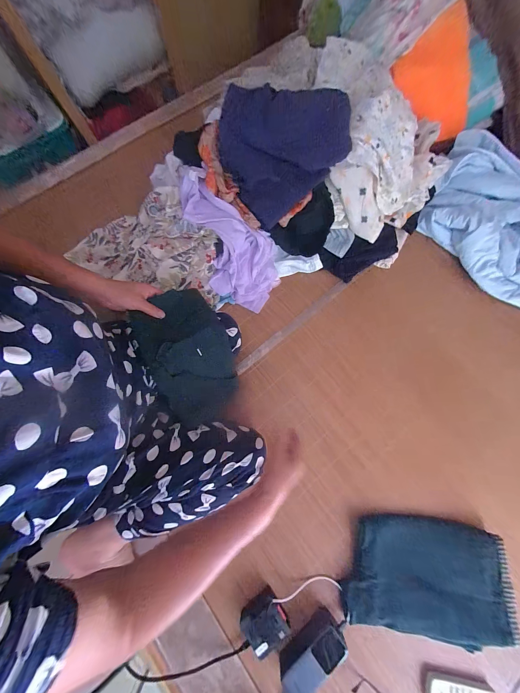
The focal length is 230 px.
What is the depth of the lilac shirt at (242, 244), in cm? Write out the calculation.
Endpoints: (180, 194), (279, 282)
Real span ~ 33.6 cm
Span in pixels = sqrt((279 - 180)**2 + (282 - 194)**2) = 132 px
Distance from the camera = focal length * real span / span in pixels = 230 * 33.6 / 132 = 58.5 cm
